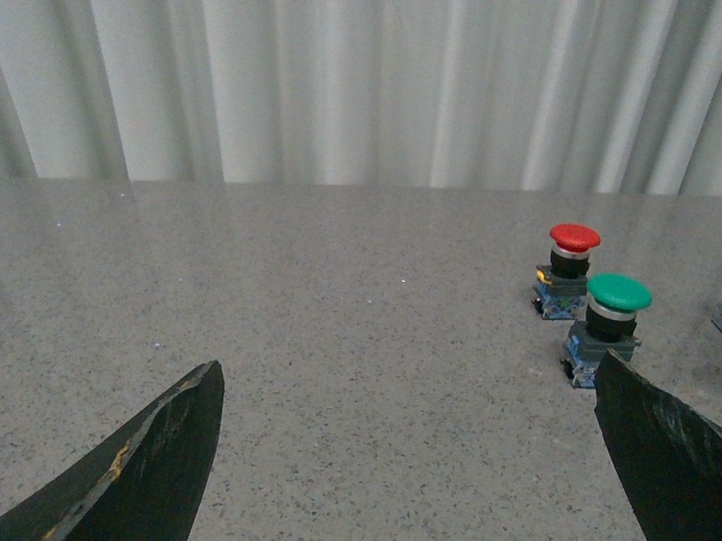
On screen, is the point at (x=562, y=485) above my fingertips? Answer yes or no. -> No.
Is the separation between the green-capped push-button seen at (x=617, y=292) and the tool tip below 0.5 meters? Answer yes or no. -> Yes.
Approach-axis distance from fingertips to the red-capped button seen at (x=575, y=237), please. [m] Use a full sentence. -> Along where the gripper points, the separation between its tips and the red-capped button seen at (x=575, y=237) is 0.244 meters.
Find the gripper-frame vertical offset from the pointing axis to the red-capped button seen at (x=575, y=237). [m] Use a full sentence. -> In the gripper frame, the vertical correction needed to align with the red-capped button seen at (x=575, y=237) is 0.080 meters down.
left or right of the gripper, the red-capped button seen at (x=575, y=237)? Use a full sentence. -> With respect to the fingers, the red-capped button seen at (x=575, y=237) is located on the right.
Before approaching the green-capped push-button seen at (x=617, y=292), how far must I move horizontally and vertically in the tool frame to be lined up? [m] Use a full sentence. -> To line the gripper up with the green-capped push-button seen at (x=617, y=292) in its own frame, it should move 0.154 meters right and 0.080 meters down.
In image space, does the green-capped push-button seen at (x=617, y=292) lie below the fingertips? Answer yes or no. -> No.
